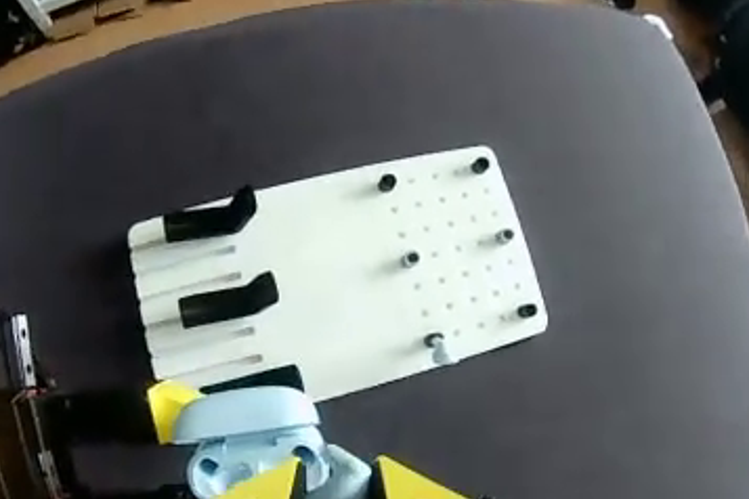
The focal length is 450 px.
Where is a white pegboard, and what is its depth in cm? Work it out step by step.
Pixel: (351, 319)
Opposite edges: (309, 180), (362, 387)
Span in the image = sqrt((362 - 309)**2 + (387 - 180)**2) = 214 px
Physical span ~ 15.7 cm
Distance = focal length * physical span / span in the image = 450 * 15.7 / 214 = 33.0 cm
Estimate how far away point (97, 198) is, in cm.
31.1
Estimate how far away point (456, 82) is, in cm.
35.6
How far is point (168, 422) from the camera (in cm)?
14.6
